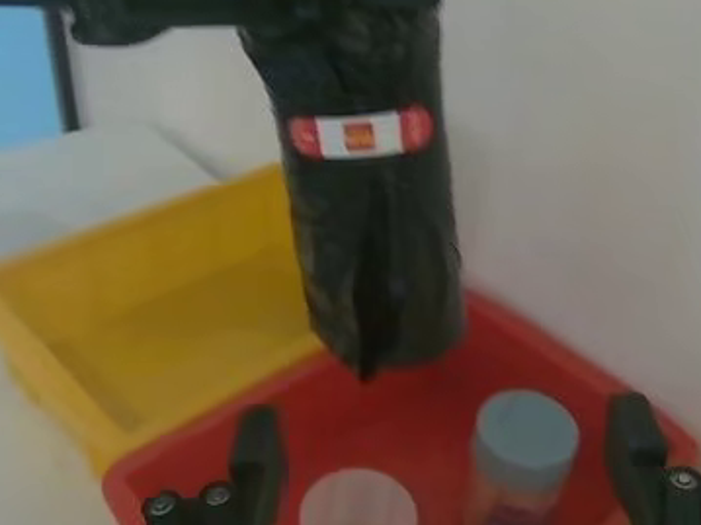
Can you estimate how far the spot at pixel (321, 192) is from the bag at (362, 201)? 1.1 centimeters.
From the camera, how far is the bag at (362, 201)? 19.9 centimeters.
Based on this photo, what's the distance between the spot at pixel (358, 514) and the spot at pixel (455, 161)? 23.3 centimeters.
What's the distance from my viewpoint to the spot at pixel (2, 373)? 48.4 centimeters.
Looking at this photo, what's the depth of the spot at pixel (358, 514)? 32.0 centimeters.
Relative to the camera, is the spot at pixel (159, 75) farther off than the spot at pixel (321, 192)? Yes.
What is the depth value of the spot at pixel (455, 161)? 46.9 centimeters.
